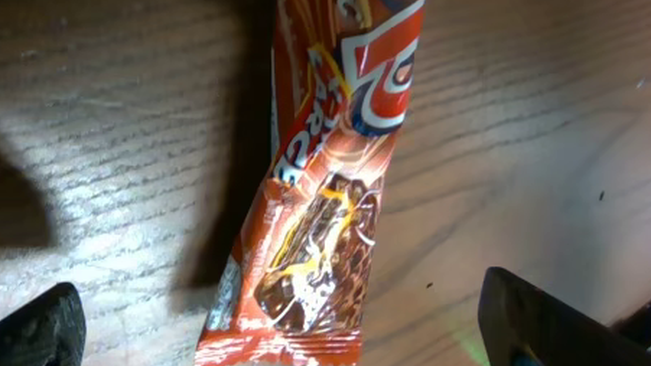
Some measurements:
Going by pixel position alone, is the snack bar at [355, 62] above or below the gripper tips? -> above
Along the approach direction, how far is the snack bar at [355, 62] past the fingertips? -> around 1.9 centimeters
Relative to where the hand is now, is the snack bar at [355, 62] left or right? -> right
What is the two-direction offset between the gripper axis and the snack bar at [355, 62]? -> right by 1.7 centimeters, up by 4.8 centimeters
